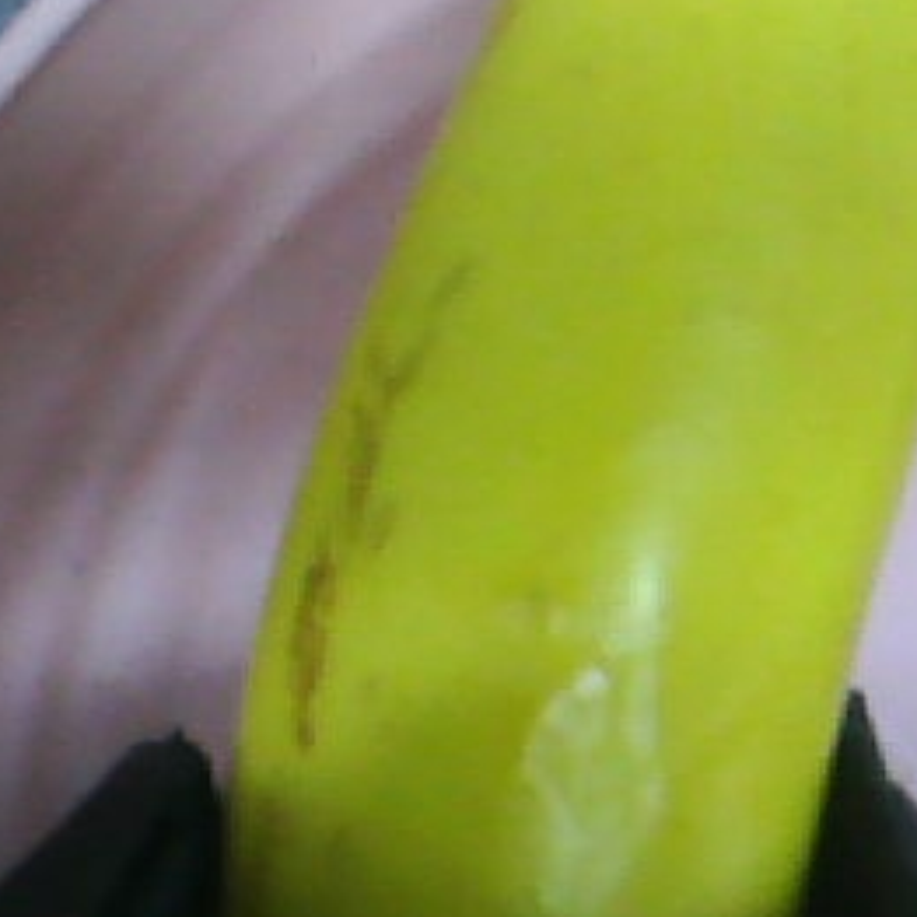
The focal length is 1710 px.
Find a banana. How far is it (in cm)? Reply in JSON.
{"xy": [586, 540], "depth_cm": 10.3}
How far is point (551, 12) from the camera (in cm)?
11.6
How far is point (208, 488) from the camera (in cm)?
14.0
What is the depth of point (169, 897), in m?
0.103
